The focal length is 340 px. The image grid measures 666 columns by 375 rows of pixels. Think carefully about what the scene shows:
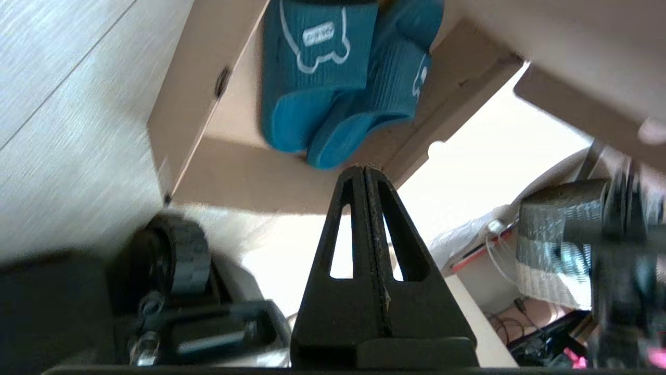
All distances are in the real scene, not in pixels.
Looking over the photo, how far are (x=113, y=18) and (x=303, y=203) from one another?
0.846 ft

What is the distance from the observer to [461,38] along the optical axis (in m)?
0.418

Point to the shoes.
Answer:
(333,78)

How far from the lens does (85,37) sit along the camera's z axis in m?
0.284

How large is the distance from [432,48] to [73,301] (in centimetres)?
53.4

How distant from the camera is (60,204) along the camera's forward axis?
0.397 m

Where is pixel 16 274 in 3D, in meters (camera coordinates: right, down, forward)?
(-0.361, 0.097, 0.389)

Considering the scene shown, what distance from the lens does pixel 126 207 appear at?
44.2cm

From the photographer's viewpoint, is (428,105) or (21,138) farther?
(428,105)

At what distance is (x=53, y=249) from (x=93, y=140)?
17.8 centimetres

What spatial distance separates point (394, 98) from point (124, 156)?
316mm

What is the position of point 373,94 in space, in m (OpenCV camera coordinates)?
(0.048, -0.105, 0.368)

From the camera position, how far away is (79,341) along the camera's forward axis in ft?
1.152

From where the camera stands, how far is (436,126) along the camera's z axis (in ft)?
1.414

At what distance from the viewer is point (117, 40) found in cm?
29.7

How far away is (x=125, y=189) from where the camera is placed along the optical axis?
425 mm
